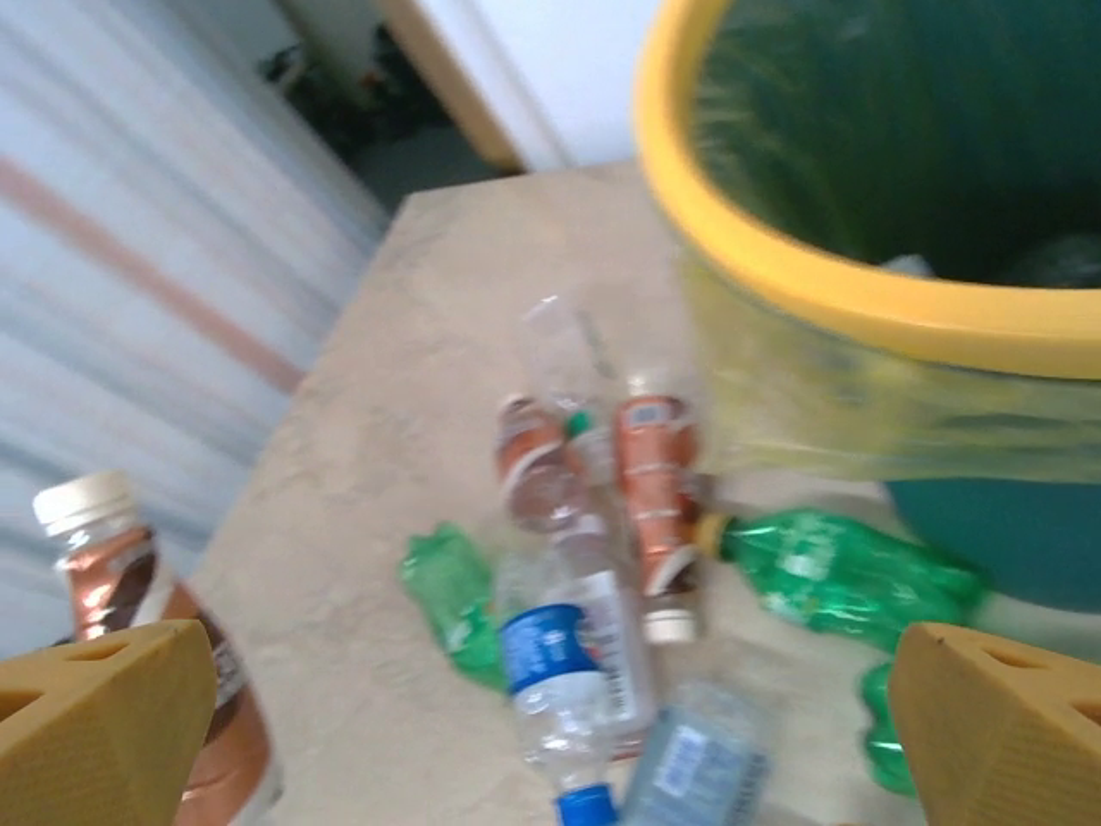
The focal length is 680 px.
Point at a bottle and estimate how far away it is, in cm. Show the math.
Location: (823, 568)
Opposite edges: (813, 630), (857, 521)
Apparent size = √((857 - 813)² + (630 - 521)²) = 118 px
Actual size ≈ 6.6 cm
Distance from the camera = focal length × actual size / apparent size = 680 × 6.6 / 118 = 38.0 cm
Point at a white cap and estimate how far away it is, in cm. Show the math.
Location: (93, 498)
Opposite edges: (76, 479), (90, 521)
Apparent size = √((90 - 76)² + (521 - 479)²) = 44 px
Actual size ≈ 1.8 cm
Distance from the camera = focal length × actual size / apparent size = 680 × 1.8 / 44 = 27.8 cm
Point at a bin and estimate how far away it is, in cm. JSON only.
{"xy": [823, 141], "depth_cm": 31.3}
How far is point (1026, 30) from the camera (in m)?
0.299
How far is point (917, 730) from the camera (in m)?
0.088
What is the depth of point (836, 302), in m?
0.158
